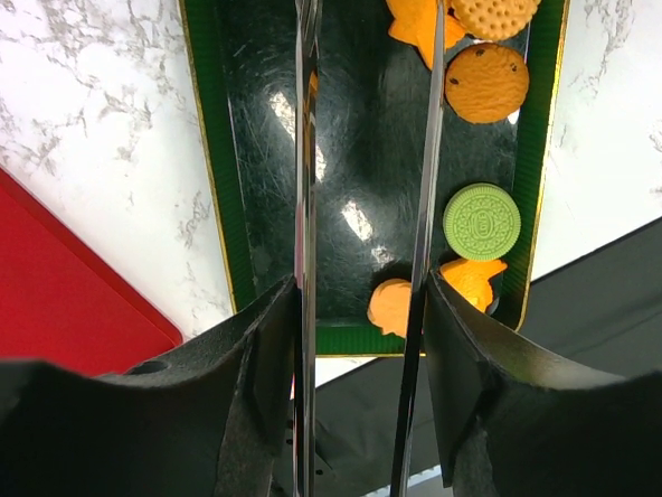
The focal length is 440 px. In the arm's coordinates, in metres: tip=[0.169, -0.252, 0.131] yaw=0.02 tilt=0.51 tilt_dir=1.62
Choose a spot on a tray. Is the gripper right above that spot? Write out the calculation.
Tray: pixel (237, 1)
Going straight down, the gripper lands at: (364, 188)
Error right in the picture ≈ -0.065 m
Error up in the picture ≈ 0.100 m
Picture right, in the arm's axes = (cos(yaw), sin(yaw)) = (cos(0.02), sin(0.02)) = (1.000, 0.020)
Picture up, in the arm's axes = (-sin(yaw), cos(yaw)) = (-0.020, 1.000)
Move = error right * picture right + error up * picture up = -0.065 * (1.000, 0.020) + 0.100 * (-0.020, 1.000) = (-0.067, 0.099) m
New position = tip + move = (0.169, -0.252) + (-0.067, 0.099) = (0.102, -0.153) m
Length of the move = sqrt((-0.067)^2 + 0.099^2) = 0.120 m
Lined up (within 0.02 m)? 0.120 >= 0.02, so no
